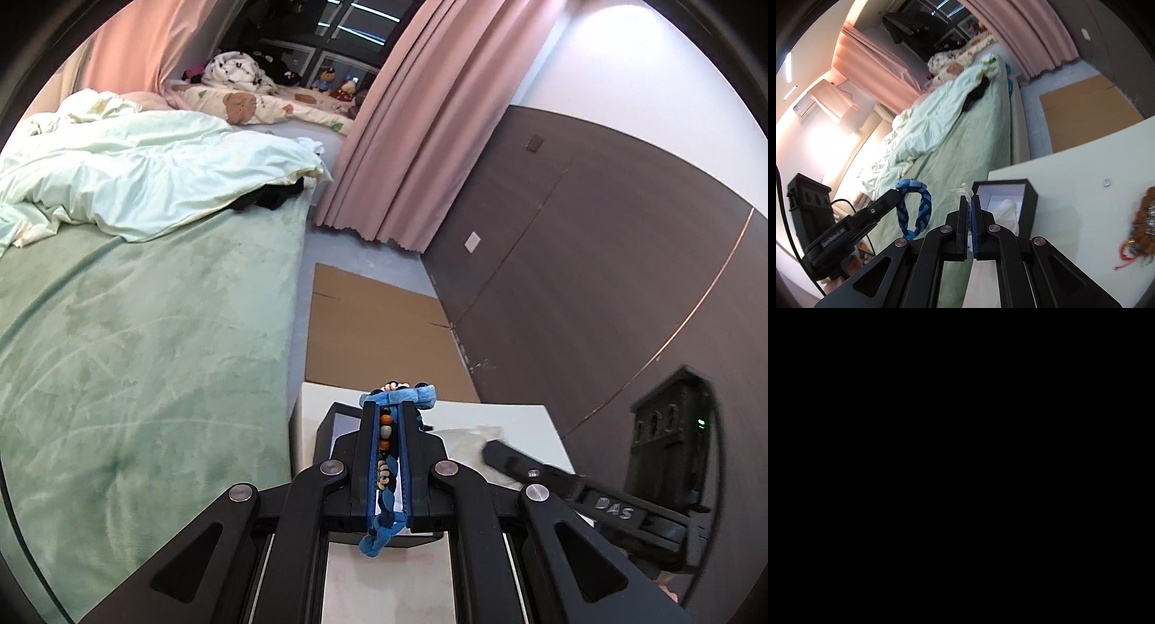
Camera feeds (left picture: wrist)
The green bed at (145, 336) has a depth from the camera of 255 millimetres.
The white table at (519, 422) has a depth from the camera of 436 millimetres.
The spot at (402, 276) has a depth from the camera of 1624 millimetres.
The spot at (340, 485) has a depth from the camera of 76 millimetres.
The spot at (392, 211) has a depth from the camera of 1560 millimetres.
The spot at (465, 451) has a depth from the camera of 355 millimetres.
